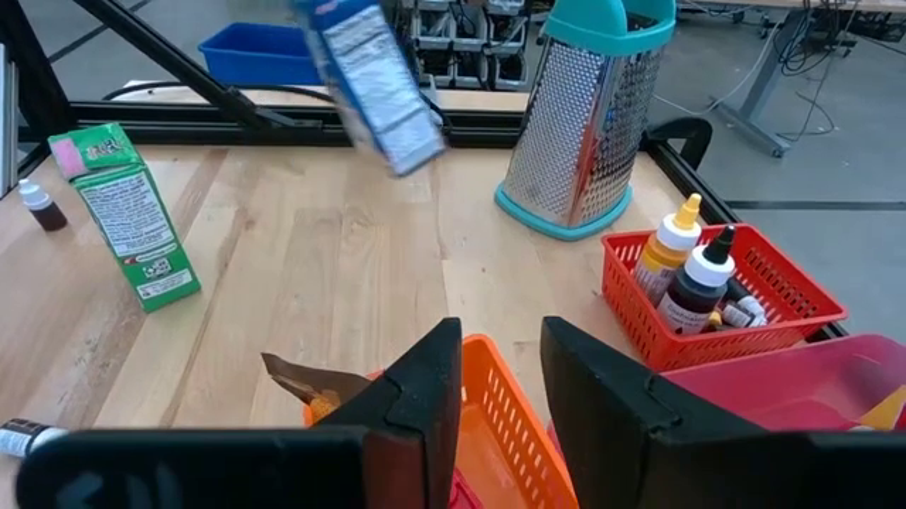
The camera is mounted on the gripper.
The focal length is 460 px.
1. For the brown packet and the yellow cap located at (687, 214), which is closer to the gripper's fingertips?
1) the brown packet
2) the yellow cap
1) the brown packet
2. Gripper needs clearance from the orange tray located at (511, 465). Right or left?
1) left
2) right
1) left
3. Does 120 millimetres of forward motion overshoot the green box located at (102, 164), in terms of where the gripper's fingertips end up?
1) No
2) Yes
1) No
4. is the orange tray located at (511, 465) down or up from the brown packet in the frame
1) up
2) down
2) down
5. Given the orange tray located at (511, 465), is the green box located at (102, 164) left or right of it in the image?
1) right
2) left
2) left
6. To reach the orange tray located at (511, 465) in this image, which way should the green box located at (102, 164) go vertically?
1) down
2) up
1) down
